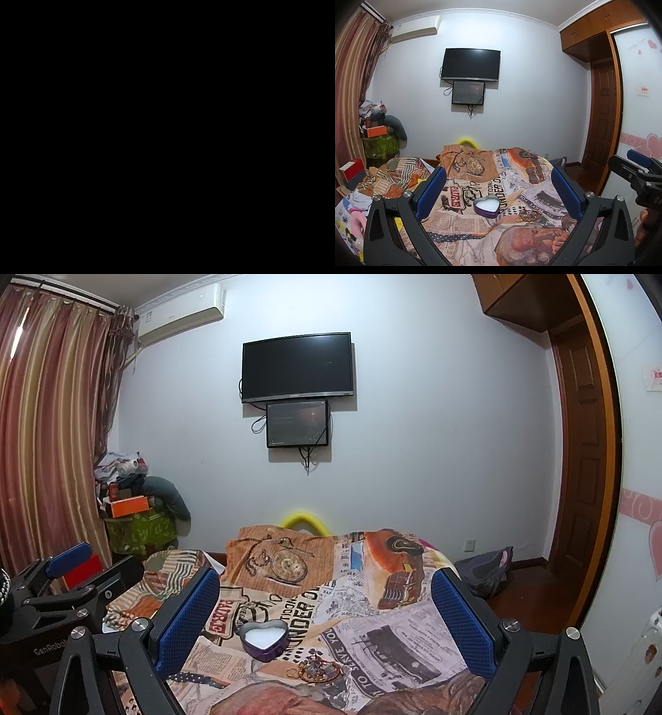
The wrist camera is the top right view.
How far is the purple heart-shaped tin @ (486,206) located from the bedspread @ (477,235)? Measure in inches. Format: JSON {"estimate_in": 5.2}
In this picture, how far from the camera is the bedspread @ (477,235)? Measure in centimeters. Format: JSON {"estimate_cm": 27.3}
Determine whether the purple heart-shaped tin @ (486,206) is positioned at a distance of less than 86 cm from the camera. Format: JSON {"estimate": true}
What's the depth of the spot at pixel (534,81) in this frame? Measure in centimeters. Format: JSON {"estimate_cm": 164.9}
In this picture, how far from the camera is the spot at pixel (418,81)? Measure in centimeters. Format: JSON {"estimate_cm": 134.8}
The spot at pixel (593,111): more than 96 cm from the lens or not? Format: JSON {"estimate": true}
